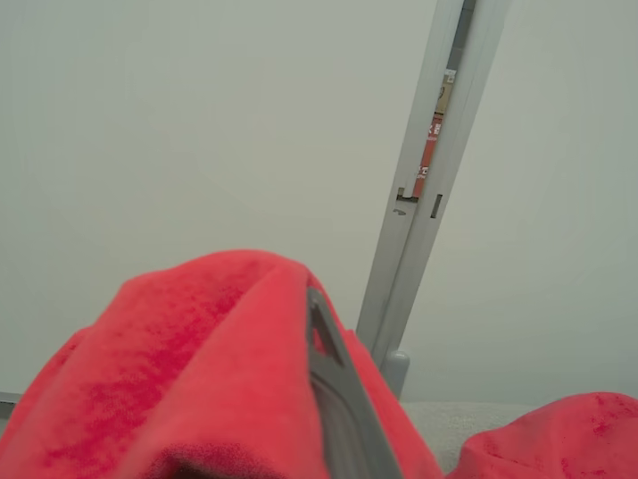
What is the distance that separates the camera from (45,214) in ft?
1.92

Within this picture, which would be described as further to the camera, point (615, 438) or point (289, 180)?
point (289, 180)

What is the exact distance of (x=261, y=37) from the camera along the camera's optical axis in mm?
555

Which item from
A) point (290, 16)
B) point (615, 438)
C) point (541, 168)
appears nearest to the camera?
point (615, 438)

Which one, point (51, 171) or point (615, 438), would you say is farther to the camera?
point (51, 171)

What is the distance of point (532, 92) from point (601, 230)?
0.24m

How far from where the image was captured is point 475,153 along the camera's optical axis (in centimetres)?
63.0

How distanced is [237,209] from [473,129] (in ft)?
1.09

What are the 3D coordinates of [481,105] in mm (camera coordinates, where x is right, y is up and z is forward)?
(209, 172, 610)

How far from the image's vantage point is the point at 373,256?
0.67 m

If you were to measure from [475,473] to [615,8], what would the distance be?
0.59 m

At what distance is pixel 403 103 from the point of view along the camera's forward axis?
602 millimetres

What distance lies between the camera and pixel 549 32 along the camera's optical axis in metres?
0.59

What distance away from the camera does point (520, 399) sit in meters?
0.78

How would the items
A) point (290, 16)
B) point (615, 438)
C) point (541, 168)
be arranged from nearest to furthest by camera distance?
1. point (615, 438)
2. point (290, 16)
3. point (541, 168)

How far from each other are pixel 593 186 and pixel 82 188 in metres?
0.72

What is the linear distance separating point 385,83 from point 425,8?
0.299ft

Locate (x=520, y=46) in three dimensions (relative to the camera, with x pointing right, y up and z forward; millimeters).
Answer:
(247, 236, 590)

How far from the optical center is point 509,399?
779 millimetres

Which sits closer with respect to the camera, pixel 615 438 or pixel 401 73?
pixel 615 438

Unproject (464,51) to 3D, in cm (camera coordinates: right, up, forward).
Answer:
(17.9, 23.1, 59.1)

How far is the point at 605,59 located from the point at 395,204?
1.016 ft

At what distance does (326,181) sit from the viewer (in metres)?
0.62
